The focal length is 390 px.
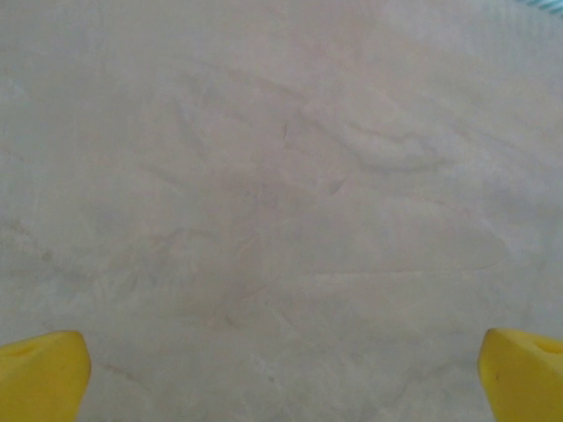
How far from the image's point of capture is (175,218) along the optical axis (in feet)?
0.568

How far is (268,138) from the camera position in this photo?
0.684ft

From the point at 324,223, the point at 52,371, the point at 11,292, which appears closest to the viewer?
the point at 52,371

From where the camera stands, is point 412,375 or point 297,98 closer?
point 412,375

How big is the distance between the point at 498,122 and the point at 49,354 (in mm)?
284

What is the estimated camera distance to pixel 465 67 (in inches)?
11.35

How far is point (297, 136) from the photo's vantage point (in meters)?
0.214

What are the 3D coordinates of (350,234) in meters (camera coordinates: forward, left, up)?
(0.191, -0.034, -0.011)

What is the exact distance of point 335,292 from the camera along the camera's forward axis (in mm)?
174

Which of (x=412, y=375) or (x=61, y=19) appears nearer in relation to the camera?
(x=412, y=375)

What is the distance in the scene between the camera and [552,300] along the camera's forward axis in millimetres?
201

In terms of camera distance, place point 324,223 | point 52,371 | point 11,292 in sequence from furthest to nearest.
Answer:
point 324,223 → point 11,292 → point 52,371

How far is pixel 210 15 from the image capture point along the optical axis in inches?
9.75

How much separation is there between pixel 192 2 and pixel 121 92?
0.093 meters

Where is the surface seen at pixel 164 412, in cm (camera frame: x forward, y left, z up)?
(13.6, 4.1, -7.1)

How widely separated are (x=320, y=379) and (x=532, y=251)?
0.474 ft

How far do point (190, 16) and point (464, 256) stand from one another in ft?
0.706

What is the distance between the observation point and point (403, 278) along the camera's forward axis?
0.610 ft

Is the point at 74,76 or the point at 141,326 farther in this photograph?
the point at 74,76

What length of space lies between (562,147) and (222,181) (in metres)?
0.240

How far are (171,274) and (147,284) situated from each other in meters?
0.010

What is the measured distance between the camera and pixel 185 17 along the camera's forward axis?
24.1cm

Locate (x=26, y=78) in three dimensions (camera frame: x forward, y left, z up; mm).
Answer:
(190, 127, 66)
